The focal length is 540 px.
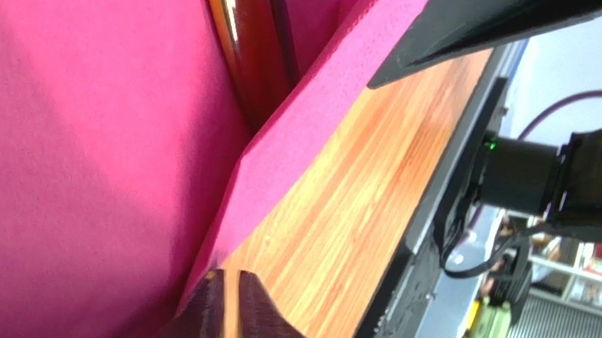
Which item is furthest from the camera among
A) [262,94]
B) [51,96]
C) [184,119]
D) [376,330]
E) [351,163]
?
[376,330]

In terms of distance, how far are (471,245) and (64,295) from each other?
51.4 cm

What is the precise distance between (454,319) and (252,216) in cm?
67.6

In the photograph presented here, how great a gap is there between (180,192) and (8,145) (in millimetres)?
49

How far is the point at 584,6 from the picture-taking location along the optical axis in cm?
19.1

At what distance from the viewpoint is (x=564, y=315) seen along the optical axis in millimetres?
4488

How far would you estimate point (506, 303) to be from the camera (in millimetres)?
4194

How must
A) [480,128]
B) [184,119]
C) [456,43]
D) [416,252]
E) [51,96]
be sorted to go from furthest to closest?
[480,128] > [416,252] > [456,43] > [184,119] > [51,96]

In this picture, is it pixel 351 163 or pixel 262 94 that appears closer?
pixel 262 94

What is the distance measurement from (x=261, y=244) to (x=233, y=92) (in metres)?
0.057

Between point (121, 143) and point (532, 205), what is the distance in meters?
0.436

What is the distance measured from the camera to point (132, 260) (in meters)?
0.114

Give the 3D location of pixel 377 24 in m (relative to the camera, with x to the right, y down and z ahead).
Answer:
(0.021, -0.040, 0.160)

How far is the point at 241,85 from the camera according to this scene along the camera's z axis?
0.135 m

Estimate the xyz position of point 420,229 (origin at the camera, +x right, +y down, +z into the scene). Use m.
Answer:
(0.086, 0.045, 0.407)

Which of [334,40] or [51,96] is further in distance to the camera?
[334,40]

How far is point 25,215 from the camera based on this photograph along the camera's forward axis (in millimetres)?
86

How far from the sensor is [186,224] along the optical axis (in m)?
0.130

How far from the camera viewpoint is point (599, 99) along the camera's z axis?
0.548 metres

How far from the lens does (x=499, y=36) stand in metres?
0.196

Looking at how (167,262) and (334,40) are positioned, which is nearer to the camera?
(167,262)

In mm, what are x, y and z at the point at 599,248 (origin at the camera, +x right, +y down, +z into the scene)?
(2321, 642, 4507)

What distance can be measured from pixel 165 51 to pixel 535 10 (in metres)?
0.140
